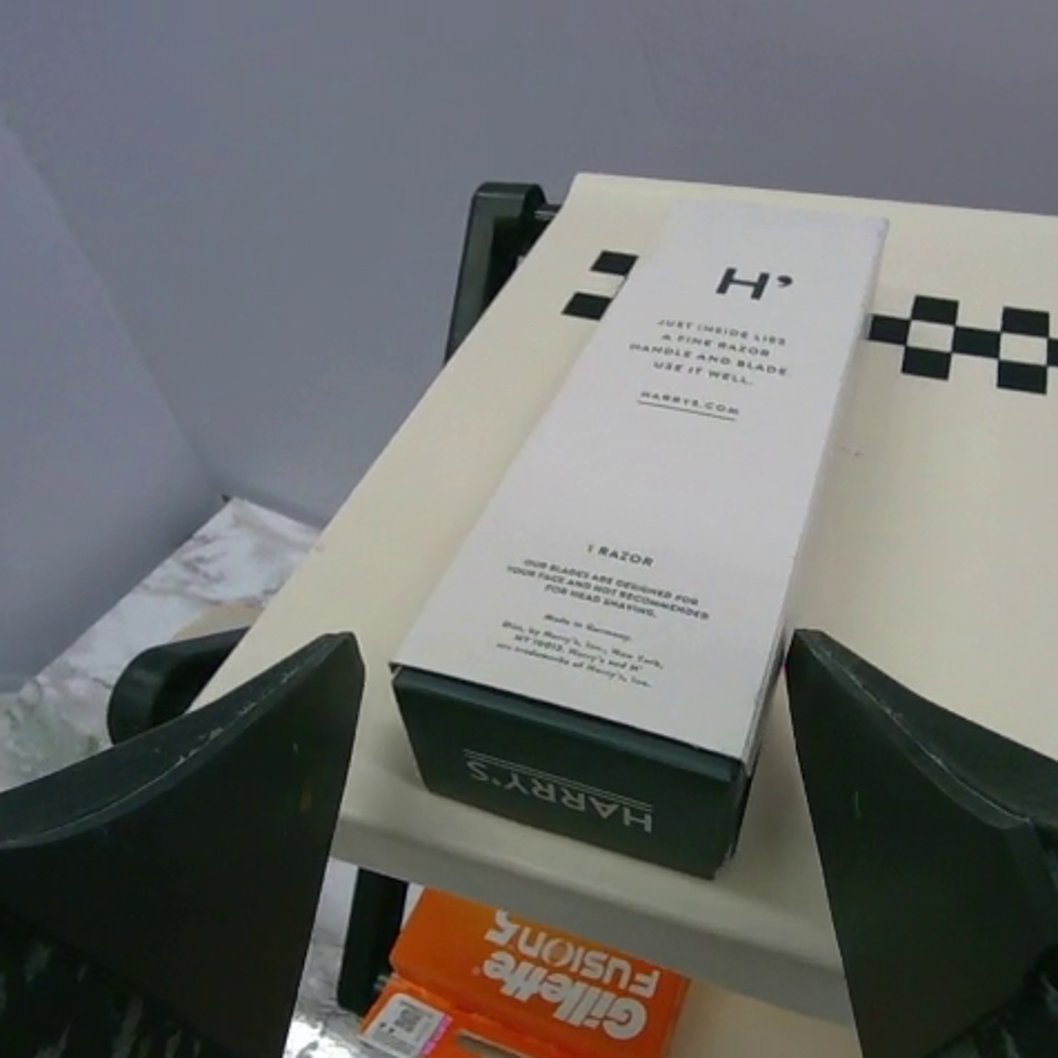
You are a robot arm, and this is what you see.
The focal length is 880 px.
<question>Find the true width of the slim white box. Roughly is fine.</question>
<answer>Width-wise, the slim white box comes in at 5 cm.</answer>
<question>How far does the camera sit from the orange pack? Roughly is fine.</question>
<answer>The camera's distance to the orange pack comes out to 30 cm.</answer>
